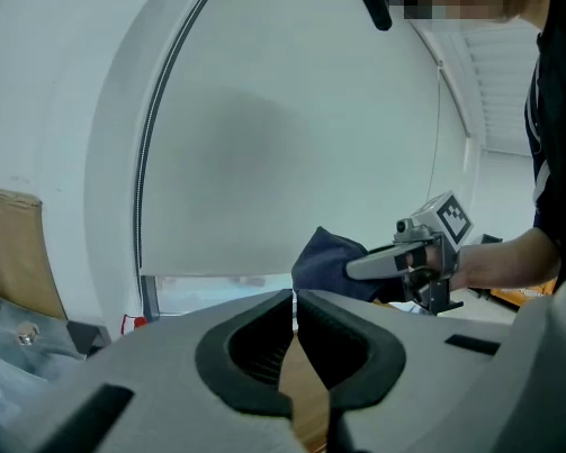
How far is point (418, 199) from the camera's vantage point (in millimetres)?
1016

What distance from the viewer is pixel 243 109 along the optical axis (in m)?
0.409

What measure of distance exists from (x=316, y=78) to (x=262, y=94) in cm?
23.1

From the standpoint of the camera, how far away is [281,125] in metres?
0.469

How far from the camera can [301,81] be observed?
0.445 meters

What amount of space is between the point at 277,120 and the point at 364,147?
1.363 ft

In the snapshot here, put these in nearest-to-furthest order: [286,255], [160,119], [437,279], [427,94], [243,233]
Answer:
1. [437,279]
2. [160,119]
3. [243,233]
4. [286,255]
5. [427,94]

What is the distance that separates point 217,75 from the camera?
346mm

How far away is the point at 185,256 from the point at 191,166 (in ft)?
0.846

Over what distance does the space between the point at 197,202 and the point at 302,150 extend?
0.365 metres

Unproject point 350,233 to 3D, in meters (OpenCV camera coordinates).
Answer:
(0.308, 0.035, 0.744)

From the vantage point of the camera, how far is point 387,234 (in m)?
0.909

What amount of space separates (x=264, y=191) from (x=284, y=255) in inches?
9.56

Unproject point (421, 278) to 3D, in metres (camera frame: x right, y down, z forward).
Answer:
(0.184, 0.074, 0.186)

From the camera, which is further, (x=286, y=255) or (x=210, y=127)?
(x=286, y=255)

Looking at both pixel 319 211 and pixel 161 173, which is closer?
pixel 161 173

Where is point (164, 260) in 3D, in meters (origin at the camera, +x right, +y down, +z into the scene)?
(-0.342, 0.104, 0.441)

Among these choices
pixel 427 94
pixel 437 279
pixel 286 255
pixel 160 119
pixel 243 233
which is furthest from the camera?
pixel 427 94

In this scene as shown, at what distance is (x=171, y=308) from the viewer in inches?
27.04

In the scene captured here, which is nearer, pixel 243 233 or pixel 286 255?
pixel 243 233

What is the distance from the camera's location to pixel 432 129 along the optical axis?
937 mm

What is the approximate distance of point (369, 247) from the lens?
0.853 metres

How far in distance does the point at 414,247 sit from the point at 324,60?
2.305 ft
